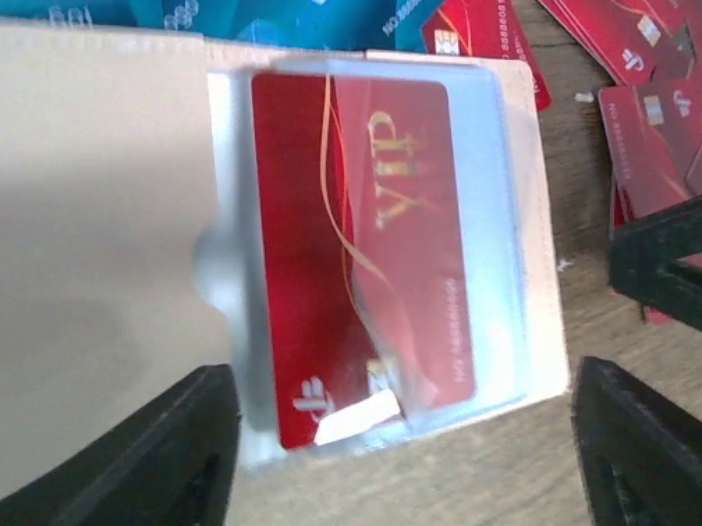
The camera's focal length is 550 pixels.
[request] Where would the card holder located at <80, 277> land, bottom or top, once the image is given a quarter-turn clockwise?
[reply] top
[request] The card holder located at <80, 277> would end up on which side, left or right, if the picture were turned through 180°?
[reply] right
